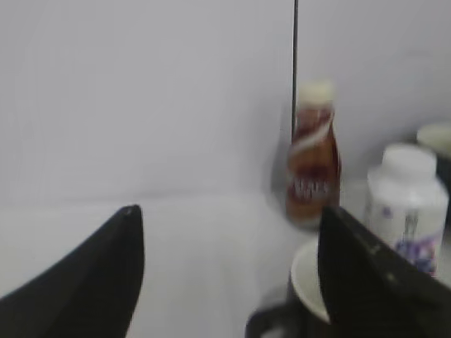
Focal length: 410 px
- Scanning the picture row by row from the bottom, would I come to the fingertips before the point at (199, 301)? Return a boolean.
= false
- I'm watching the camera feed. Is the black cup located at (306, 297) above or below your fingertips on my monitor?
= below
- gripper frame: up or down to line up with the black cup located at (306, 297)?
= down
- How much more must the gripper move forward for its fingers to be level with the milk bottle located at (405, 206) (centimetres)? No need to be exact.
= 18
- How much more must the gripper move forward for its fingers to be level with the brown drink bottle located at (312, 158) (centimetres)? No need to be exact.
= 27
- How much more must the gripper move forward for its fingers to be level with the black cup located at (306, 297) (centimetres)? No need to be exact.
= 10
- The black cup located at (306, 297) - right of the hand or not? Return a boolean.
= true
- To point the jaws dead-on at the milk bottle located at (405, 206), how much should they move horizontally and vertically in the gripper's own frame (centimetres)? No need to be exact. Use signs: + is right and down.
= (14, 10)
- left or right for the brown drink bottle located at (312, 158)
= right
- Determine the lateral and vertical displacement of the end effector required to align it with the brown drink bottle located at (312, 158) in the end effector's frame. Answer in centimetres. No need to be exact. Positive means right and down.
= (9, 10)
